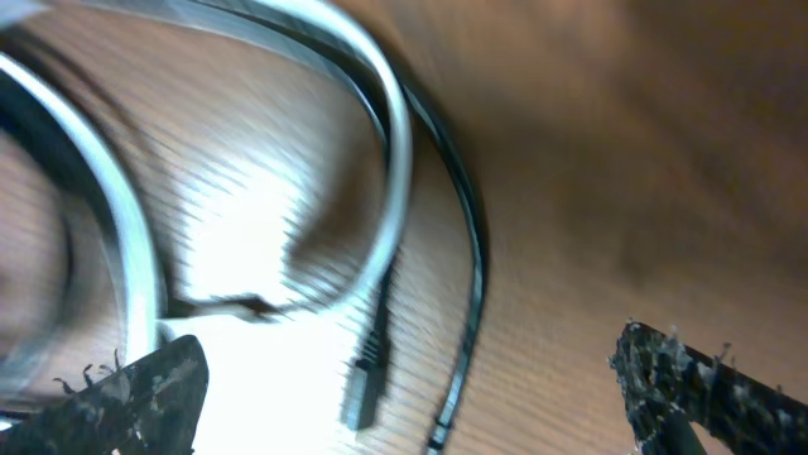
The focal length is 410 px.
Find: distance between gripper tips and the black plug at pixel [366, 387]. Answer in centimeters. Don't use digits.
four centimetres
